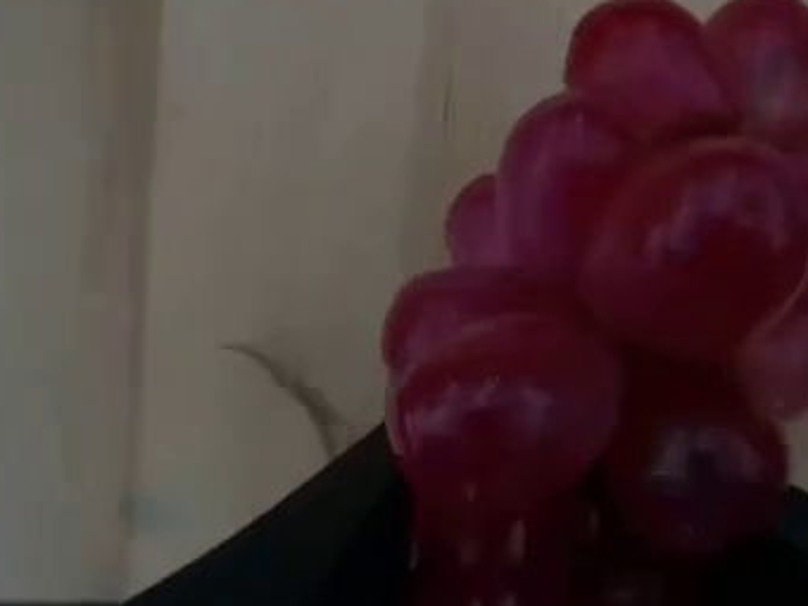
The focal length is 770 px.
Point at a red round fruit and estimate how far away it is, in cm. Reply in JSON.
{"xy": [695, 269], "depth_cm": 7.0}
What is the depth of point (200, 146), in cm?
14.0
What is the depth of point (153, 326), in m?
0.144
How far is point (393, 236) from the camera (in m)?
0.139
